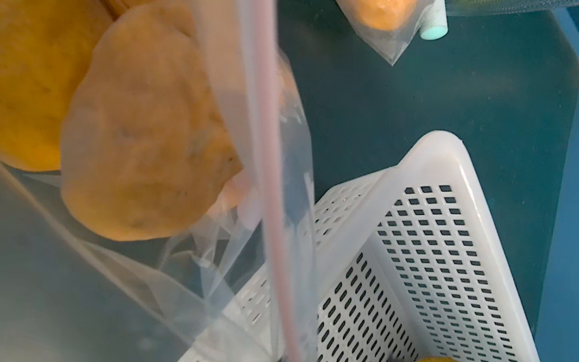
How far is point x=97, y=332 from where the picture was taken?
22 centimetres

Is point x=20, y=200 more than 47 centimetres from where the picture was taken?
no

Point x=559, y=37: more than 120 centimetres from the lens or not?
no

When you look at this picture and think about how far things are from the camera, which would you say is nearer, point x=5, y=183 or point x=458, y=275?
point x=5, y=183

I need to know which is nearer the camera, point x=14, y=345 or point x=380, y=29.
point x=14, y=345

Distance of point x=97, y=332 relative to point x=20, y=200?
8 centimetres

